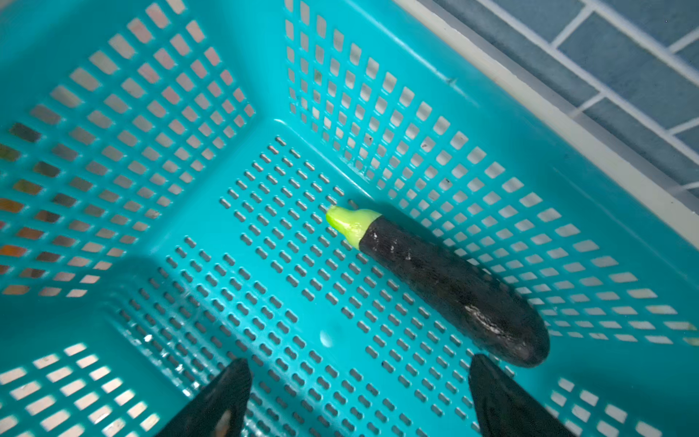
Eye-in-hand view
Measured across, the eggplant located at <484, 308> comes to 3.6 centimeters.
